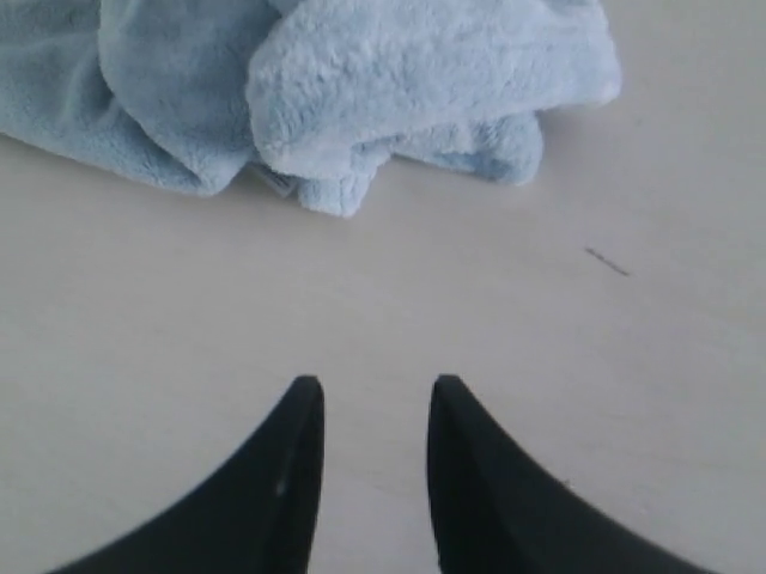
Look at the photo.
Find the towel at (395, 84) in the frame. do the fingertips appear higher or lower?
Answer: Lower.
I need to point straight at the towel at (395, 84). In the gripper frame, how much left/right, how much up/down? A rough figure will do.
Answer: Right 1cm / up 6cm.
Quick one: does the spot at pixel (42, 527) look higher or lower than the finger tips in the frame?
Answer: Lower.
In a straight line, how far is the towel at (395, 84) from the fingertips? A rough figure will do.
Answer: About 9cm.
